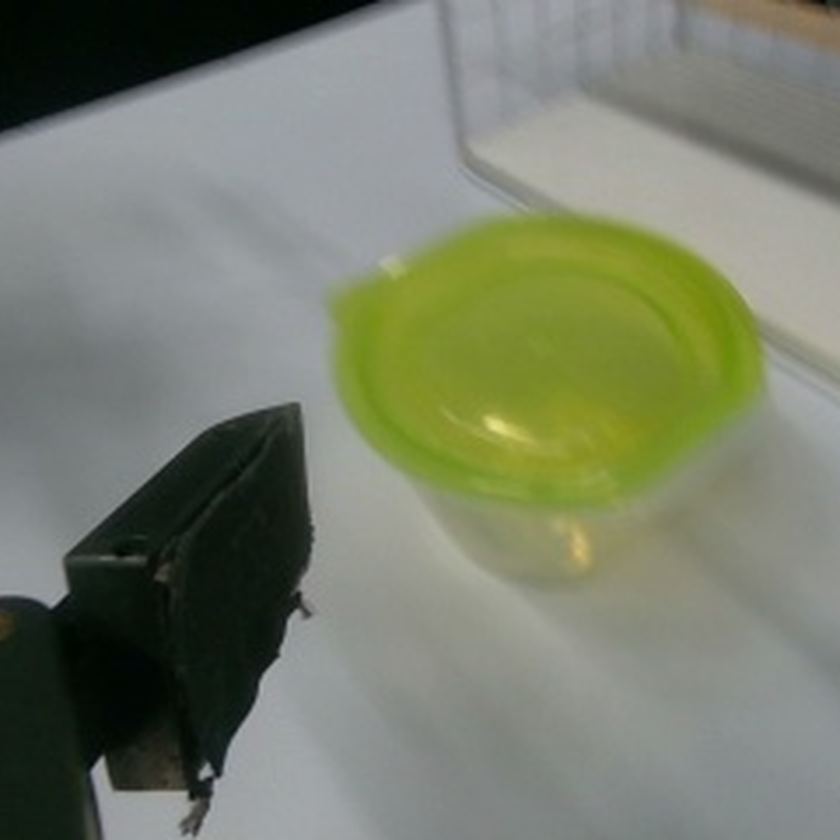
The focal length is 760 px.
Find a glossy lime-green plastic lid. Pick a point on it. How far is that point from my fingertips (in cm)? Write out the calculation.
Where the fingertips would meet: at (573, 463), depth ~ 11.2 cm
Glossy lime-green plastic lid: at (547, 362), depth ~ 19.5 cm
Ahead = object depth - fingertip depth = 19.5 - 11.2 = 8.3 cm
Right of the fingertips ~ 0.0 cm
Down from the fingertips ~ -2.1 cm
Distance = sqrt(ahead**2 + right**2 + down**2) = sqrt(8.3**2 + 0.0**2 + (-2.1)**2) = 8.6 cm
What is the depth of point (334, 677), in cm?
20.0
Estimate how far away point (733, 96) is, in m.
0.371
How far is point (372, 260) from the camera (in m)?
0.324
